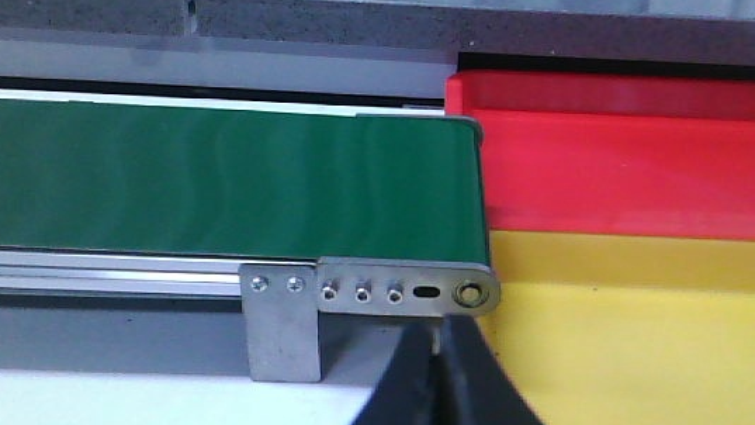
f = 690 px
To slide the yellow tray at (x=710, y=375) toward the centre of the photo, which side of it should I push, left or right? Answer in JSON.
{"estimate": "right"}
Ignoring the half of the frame that the part of the red tray at (x=588, y=154) is missing from, which half remains to look at, left or right? Answer in JSON.
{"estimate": "right"}
